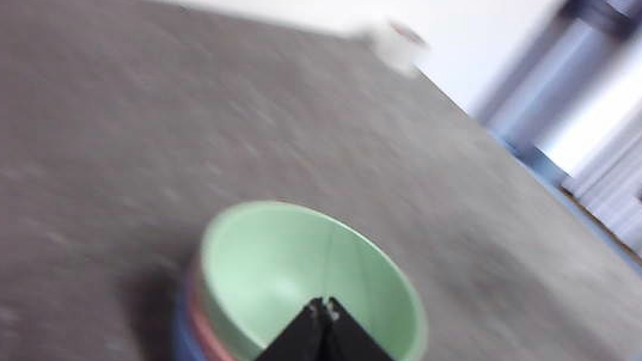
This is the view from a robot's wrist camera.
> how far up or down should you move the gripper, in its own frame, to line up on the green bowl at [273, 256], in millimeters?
106 down
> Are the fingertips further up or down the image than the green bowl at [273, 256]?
down
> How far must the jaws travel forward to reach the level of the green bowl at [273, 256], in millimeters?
252
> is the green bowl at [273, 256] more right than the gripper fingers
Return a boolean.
false
